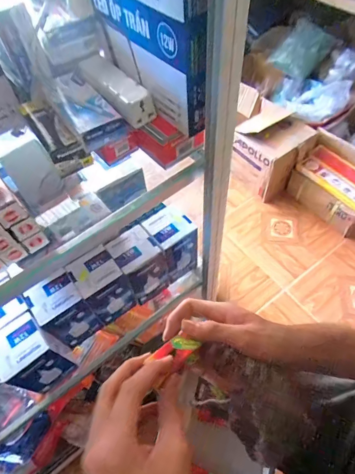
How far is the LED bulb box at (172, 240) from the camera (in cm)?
71.7
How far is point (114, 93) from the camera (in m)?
0.42
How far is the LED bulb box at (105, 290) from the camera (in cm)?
67.1
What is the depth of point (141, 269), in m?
0.65
